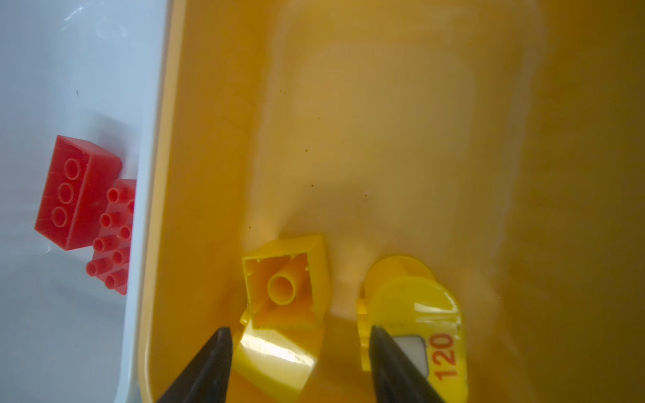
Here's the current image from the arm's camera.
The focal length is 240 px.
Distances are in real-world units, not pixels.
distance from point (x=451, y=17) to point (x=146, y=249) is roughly 17.0cm
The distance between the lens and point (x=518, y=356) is 11.4cm.
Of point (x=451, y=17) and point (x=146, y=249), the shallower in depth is point (x=146, y=249).
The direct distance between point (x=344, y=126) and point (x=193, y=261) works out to 10.0cm.
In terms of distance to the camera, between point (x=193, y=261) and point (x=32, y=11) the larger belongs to point (x=32, y=11).
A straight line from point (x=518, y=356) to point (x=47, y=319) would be 29.0cm long.
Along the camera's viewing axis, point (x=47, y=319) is 15.5cm out.
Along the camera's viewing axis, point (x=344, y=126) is 13.5cm out.
